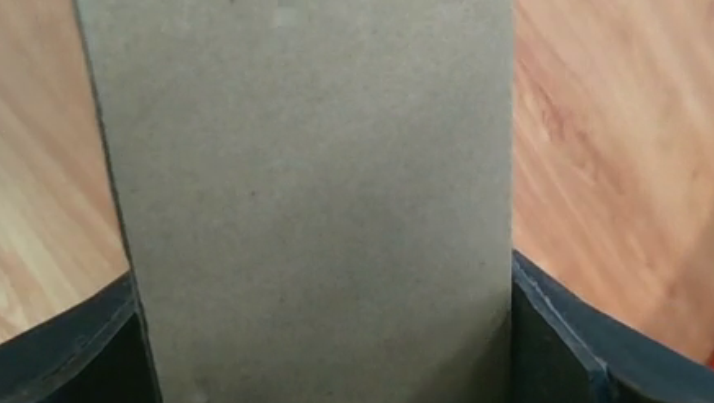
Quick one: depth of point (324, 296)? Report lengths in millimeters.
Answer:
Point (324, 296) sits about 95 mm away.
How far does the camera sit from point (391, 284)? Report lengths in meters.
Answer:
Roughly 0.098 m from the viewpoint.
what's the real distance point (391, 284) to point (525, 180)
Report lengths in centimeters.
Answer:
That's roughly 33.5 cm.
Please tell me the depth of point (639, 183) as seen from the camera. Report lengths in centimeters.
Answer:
47.0 cm.
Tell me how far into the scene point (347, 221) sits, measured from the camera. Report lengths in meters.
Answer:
About 0.093 m from the camera.
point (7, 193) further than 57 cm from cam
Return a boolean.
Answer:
False
